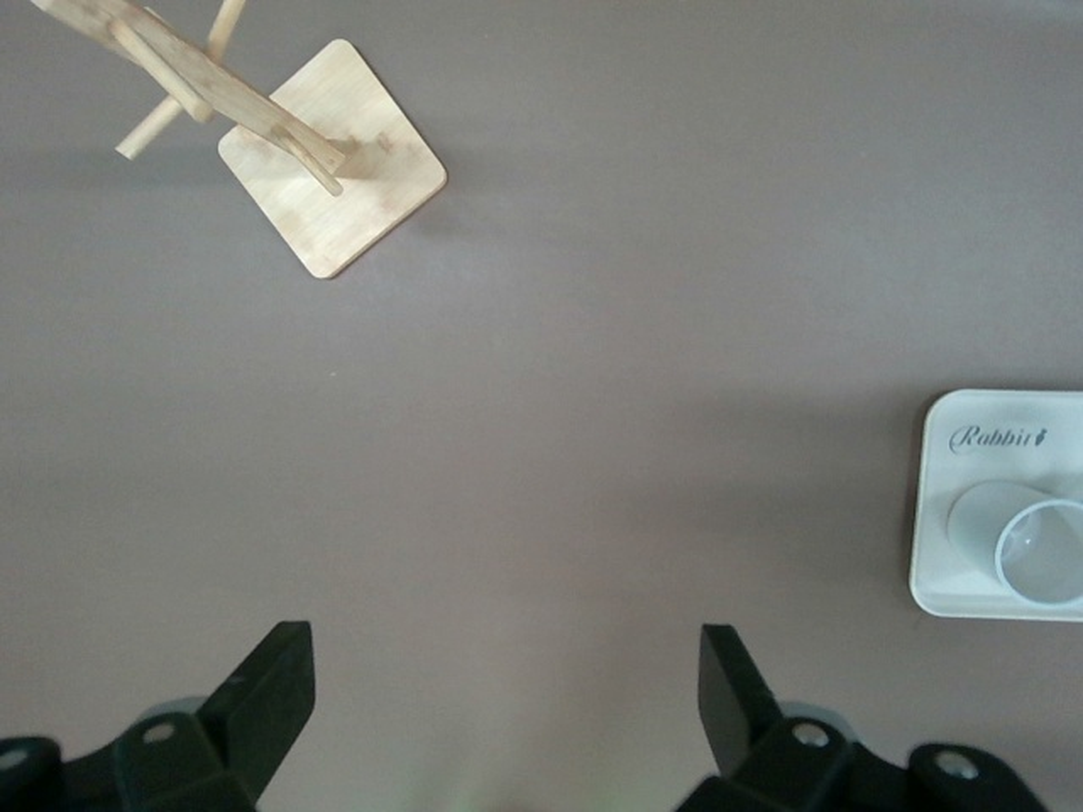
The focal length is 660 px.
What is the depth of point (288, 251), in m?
0.63
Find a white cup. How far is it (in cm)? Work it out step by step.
Pixel: (1043, 548)
Endpoints: (1015, 484), (1015, 594)
Size in the image = 594 − 484 = 110 px
True size ≈ 9.7 cm
Depth = focal length × true size ÷ size in the image = 660 × 9.7 ÷ 110 = 58.2 cm
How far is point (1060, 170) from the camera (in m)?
0.58
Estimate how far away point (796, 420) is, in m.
0.62
